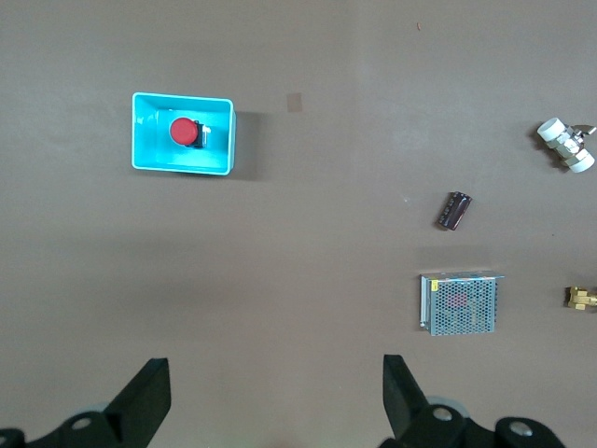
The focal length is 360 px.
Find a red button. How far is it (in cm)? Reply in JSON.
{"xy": [183, 130], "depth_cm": 51.2}
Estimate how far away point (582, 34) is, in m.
0.575
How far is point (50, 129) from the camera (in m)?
0.585
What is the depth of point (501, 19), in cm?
57.0
